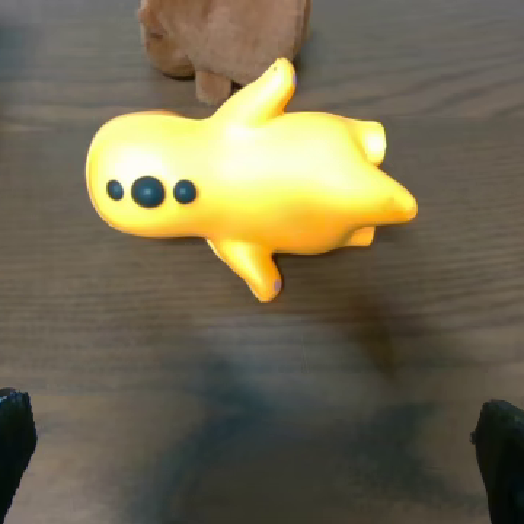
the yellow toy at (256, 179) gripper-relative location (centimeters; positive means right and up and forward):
[+0.2, +2.1, +11.5]
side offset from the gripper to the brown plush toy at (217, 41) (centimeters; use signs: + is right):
-2.0
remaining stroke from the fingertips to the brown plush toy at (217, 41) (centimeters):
22.6
